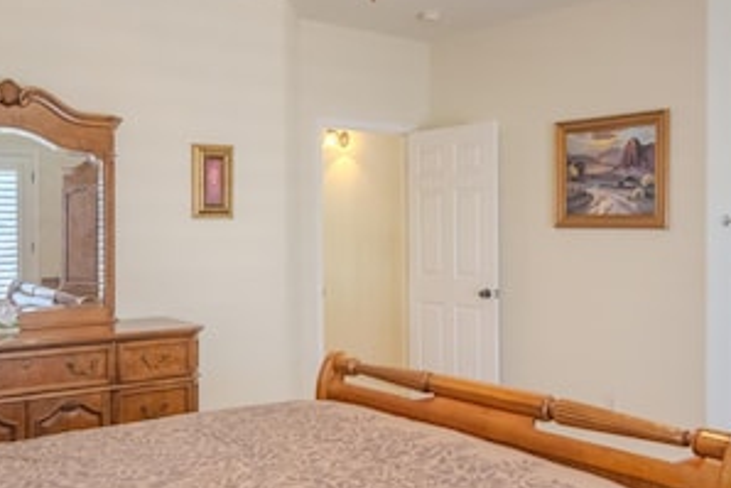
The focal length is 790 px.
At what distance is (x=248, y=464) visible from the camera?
2039 millimetres

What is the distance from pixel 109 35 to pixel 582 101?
8.90 ft

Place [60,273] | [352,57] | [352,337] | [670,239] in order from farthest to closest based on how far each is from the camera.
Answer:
1. [352,337]
2. [352,57]
3. [670,239]
4. [60,273]

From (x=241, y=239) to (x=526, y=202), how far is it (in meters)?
1.85

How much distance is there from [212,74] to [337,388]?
82.0 inches

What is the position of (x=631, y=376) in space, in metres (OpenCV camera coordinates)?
(1.46, 0.73, 4.56)

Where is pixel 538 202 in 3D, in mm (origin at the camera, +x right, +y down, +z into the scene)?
(1049, -259, 5022)

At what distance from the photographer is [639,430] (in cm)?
199

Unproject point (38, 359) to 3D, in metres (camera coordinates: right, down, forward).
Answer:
(-1.37, 0.48, 3.20)

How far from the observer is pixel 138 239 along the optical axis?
13.0 ft

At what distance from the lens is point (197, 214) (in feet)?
13.7

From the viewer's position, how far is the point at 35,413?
3.19 meters

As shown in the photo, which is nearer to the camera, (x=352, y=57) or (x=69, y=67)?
(x=69, y=67)

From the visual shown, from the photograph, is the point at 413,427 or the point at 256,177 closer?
the point at 413,427

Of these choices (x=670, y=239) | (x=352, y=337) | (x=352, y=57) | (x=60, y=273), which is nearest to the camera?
(x=60, y=273)

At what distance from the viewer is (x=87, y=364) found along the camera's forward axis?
3.34m

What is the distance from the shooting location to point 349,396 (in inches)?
113

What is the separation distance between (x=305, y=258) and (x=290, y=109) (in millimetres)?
921

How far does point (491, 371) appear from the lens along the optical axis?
5.11 m

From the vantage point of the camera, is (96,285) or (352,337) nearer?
(96,285)

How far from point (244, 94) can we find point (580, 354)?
2.47 metres

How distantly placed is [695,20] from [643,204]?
3.22 feet

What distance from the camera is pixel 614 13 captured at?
4.61 meters
